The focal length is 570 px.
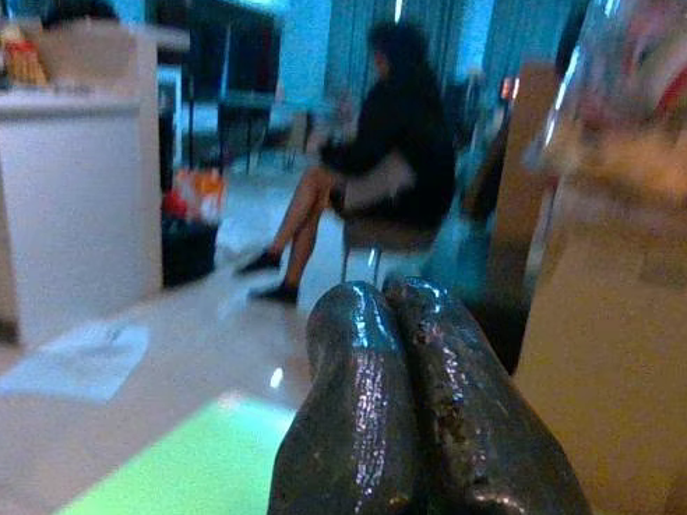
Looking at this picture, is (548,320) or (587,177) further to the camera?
(587,177)

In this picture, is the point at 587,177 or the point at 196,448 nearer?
the point at 196,448

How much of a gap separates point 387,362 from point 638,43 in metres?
0.544

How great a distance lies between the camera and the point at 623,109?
1.753ft

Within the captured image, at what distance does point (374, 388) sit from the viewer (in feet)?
0.214

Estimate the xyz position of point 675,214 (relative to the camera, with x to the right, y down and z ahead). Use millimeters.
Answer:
(266, -35, 448)

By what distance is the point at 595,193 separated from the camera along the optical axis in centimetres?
51.5

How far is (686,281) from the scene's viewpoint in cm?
42.3

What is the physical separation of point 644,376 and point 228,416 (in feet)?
1.235

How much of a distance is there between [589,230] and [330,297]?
401 millimetres

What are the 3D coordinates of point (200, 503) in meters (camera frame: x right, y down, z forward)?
(-0.111, 0.191, 0.437)

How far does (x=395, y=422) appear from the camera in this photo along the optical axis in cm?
6.2

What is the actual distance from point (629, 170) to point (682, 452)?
0.255 m

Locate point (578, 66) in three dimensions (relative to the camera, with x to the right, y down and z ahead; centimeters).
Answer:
(25.9, -21.0, 62.0)

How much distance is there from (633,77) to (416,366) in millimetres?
539

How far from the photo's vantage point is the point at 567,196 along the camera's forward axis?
0.505 metres

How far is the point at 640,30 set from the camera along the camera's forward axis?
509 millimetres

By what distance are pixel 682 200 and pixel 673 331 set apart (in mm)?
127

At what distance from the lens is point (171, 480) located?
458 millimetres

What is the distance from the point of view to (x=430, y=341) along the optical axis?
0.075 meters
